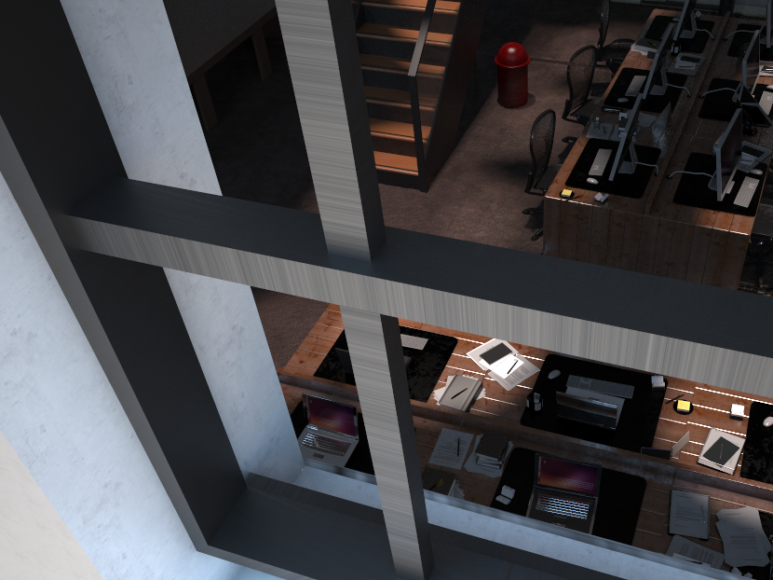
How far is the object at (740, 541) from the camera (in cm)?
463.4
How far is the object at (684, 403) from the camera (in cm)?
537.9
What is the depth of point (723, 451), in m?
5.063
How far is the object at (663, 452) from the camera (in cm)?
509.7
